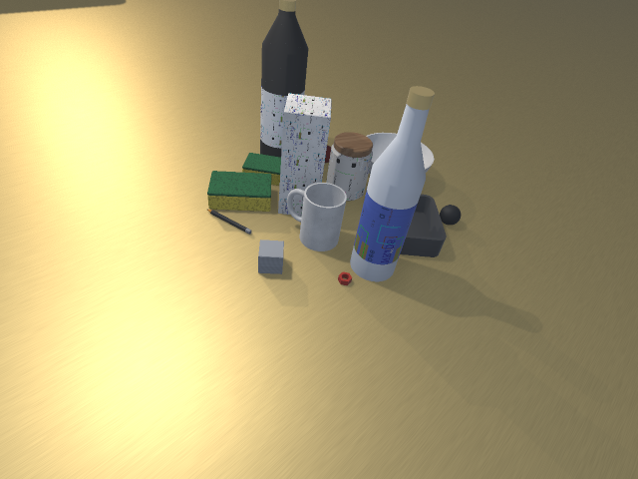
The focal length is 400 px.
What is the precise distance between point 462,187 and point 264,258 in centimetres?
51.4

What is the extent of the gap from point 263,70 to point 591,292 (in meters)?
0.716

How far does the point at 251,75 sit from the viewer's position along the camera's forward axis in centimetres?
124.2

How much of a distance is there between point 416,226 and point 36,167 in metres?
0.744

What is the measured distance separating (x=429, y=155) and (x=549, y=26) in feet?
6.568

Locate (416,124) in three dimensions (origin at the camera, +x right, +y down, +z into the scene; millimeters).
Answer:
(120, -142, 496)

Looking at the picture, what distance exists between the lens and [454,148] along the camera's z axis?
1035mm

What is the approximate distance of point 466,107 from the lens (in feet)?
4.088

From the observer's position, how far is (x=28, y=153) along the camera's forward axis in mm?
811

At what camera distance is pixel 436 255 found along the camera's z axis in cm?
71.6

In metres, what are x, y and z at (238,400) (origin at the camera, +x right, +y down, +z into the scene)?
(-0.097, 0.195, 0.486)

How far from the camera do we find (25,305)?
1.803 ft

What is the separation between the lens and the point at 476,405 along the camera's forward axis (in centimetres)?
51.6

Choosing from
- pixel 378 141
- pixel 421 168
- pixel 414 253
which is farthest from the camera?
pixel 378 141

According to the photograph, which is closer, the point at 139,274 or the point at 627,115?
the point at 139,274

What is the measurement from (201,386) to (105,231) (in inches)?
13.40

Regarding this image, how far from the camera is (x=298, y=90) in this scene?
2.585ft

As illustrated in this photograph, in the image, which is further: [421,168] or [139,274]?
[139,274]

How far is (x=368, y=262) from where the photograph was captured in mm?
633

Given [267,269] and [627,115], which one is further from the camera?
[627,115]

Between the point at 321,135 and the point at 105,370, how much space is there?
0.450 meters

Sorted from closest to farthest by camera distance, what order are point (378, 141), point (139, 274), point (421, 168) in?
point (421, 168)
point (139, 274)
point (378, 141)

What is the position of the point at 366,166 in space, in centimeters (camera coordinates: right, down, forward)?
(9.0, -13.9, 76.4)
